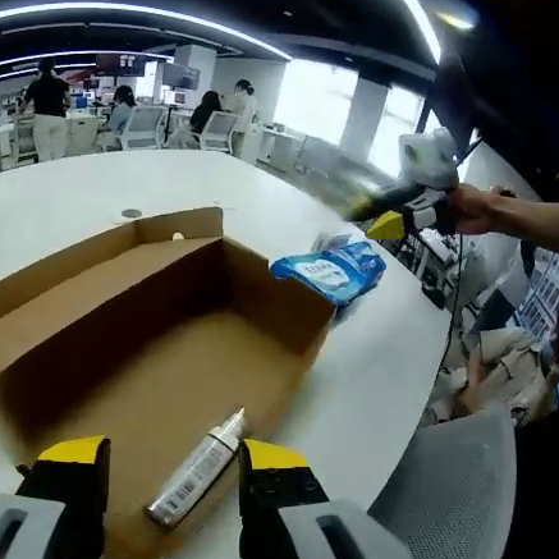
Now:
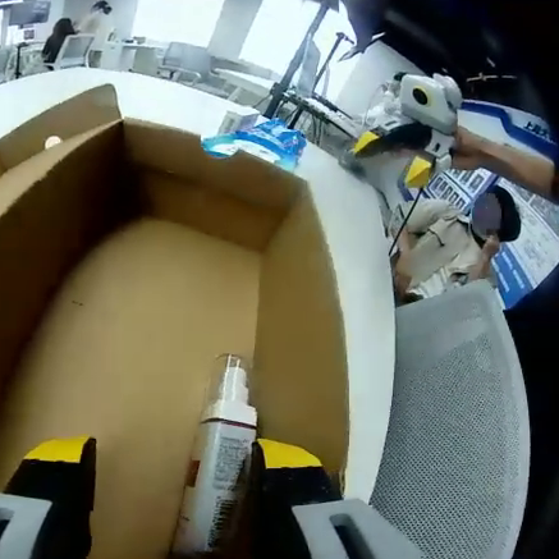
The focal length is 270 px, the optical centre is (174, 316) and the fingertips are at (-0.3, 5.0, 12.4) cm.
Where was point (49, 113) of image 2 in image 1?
[177, 215]
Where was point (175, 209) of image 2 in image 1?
[248, 308]
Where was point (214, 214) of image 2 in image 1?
[272, 318]
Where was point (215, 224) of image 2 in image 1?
[270, 326]
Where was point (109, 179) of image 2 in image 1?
[207, 276]
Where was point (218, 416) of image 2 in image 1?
[215, 435]
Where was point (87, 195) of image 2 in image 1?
[190, 284]
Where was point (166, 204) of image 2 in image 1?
[243, 302]
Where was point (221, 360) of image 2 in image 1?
[235, 411]
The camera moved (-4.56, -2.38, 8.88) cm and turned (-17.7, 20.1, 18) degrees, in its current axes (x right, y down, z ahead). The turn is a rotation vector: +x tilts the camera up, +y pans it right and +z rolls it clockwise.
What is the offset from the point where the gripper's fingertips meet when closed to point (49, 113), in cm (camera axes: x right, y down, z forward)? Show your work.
Match in image 1: (177, 215)
Lens distortion: too large to triangulate
Depth by eye ≈ 16.4 cm
Right of the camera ≈ -10.8 cm
Down from the camera ≈ -17.5 cm
From the fingertips = (right, down, depth) - fingertips = (-10.8, -17.5, 16.4) - (-0.3, 5.0, 12.4) = (-10.5, -22.5, 4.0) cm
Between the fingers? no
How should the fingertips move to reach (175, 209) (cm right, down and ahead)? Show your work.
Match in image 1: (248, 308)
Lens distortion: small
Corrected for the turn = (248, 308) rotated by (17.7, -20.1, -18) degrees = (134, 214)
Parallax in x = 134 - 175 = -41 px
Pixels from centre = 134 - 174 = -40 px
Depth = (focal length × move right - pixels from centre × move ahead) / parallax = (270 × (-4.56) - (-40) × 8.88) / (-41) = (-1231.2 - (-355.2)) / (-41) = -876 / (-41) = 21.4 cm
Right of the camera ≈ 0.1 cm
Down from the camera ≈ -9.0 cm
From the fingertips = (right, down, depth) - fingertips = (0.1, -9.0, 21.4) - (-0.3, 5.0, 12.4) = (0.4, -14.0, 9.0) cm
Between the fingers? no
